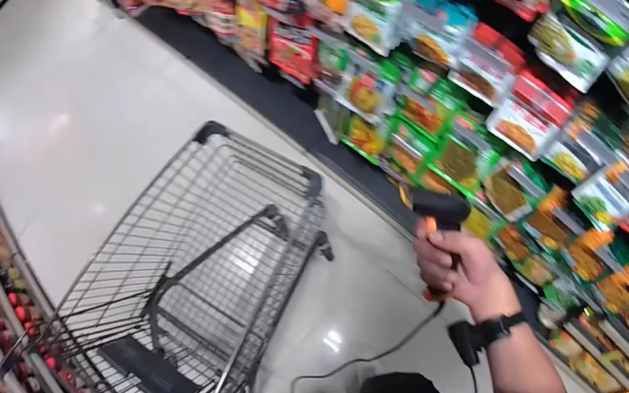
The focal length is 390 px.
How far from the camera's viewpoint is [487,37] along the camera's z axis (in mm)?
642

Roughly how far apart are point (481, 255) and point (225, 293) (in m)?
0.870

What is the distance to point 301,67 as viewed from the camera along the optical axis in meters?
1.210

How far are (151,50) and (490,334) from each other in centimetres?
215.9

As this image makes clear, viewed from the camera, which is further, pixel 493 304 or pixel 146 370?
pixel 146 370

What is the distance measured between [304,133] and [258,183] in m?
0.527

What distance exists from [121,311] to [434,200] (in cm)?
98.1

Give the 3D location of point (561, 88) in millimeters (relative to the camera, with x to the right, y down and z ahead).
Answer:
(459, -220, 604)

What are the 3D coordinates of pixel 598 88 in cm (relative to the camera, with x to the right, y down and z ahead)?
(59.7, -25.2, 64.3)

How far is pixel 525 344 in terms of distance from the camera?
1.414 ft

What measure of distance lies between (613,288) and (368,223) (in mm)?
1059

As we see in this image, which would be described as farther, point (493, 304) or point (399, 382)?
point (399, 382)

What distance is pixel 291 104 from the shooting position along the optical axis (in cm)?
173.9

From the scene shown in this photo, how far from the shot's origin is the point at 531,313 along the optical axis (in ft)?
4.385

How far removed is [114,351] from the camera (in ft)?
2.750

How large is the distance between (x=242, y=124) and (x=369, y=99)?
0.863m

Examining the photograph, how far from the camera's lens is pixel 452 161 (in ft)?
3.297

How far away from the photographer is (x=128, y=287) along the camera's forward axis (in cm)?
100.2

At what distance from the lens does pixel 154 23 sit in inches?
77.86

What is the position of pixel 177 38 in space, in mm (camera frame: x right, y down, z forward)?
(-747, -864, 1883)
